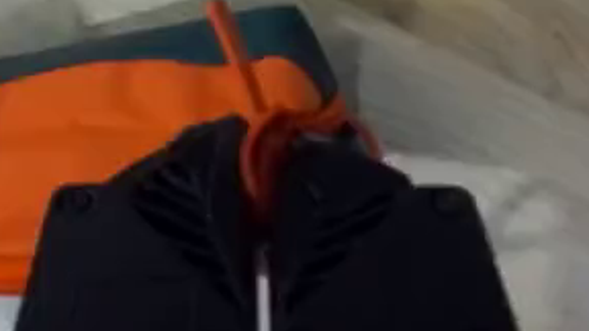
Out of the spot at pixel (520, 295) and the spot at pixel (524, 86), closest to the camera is the spot at pixel (524, 86).
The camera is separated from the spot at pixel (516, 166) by 0.285 m.
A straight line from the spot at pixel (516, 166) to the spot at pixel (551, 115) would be 0.024 m long.
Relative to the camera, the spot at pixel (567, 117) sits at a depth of 0.270 m.
